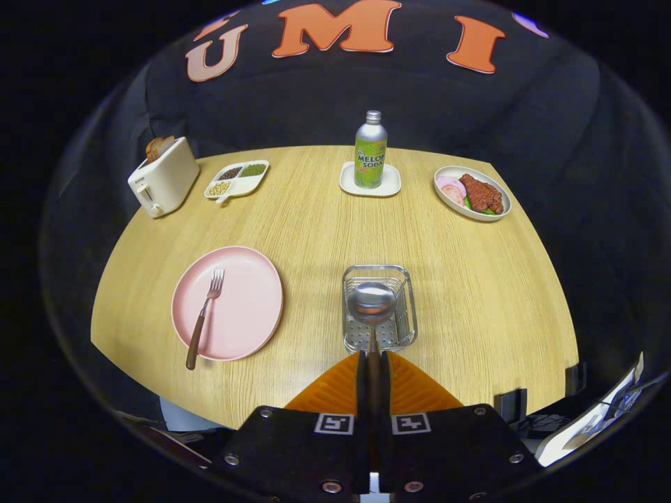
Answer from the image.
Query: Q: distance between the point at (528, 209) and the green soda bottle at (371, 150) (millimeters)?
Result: approximately 740 millimeters
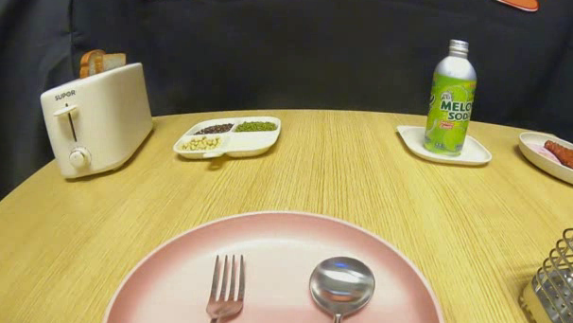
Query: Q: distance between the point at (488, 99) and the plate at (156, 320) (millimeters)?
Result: approximately 802 millimeters
